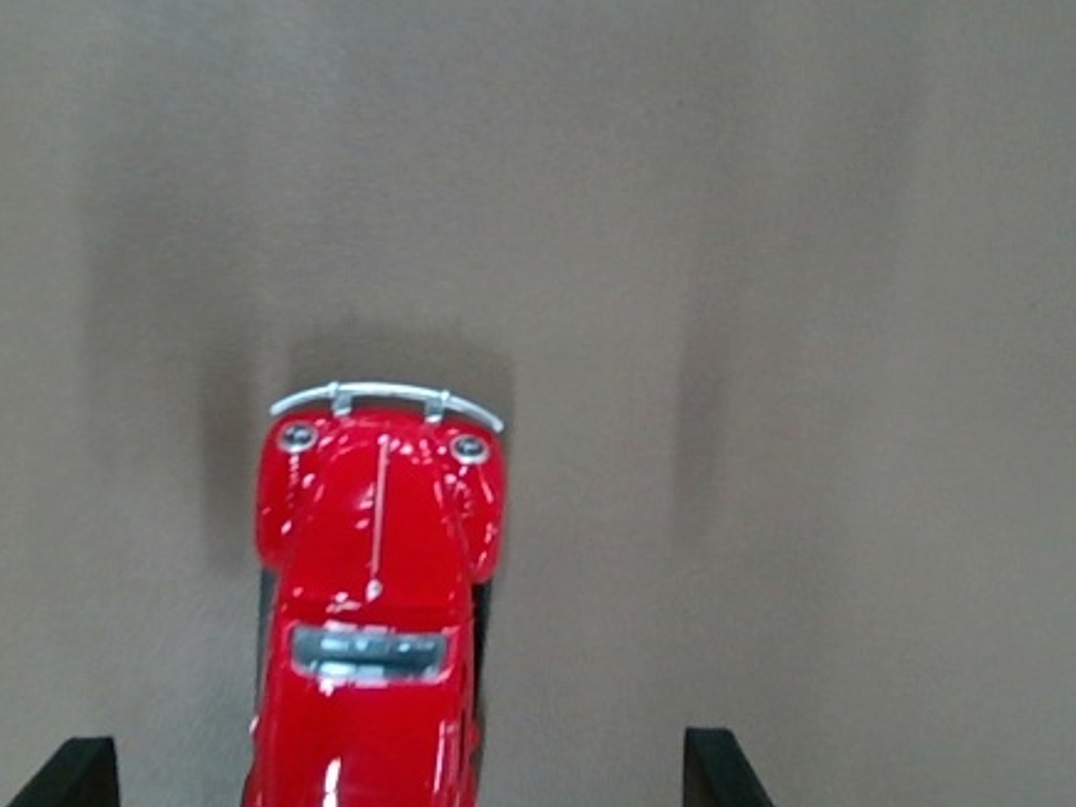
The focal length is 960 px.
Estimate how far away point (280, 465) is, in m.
0.170
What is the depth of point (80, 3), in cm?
17.4
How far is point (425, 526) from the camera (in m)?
0.165
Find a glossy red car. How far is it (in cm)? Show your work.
Position in the image: (378, 484)
Opposite edges: (261, 662), (478, 676)
Apparent size = sqrt((478 - 261)**2 + (676 - 662)**2) = 217 px
Actual size ~ 3.8 cm
Distance from the camera = focal length * actual size / apparent size = 960 * 3.8 / 217 = 16.8 cm
